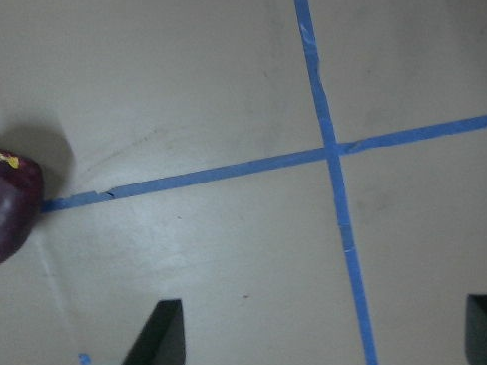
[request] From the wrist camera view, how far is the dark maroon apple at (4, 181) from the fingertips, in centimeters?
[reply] ~26.6 cm
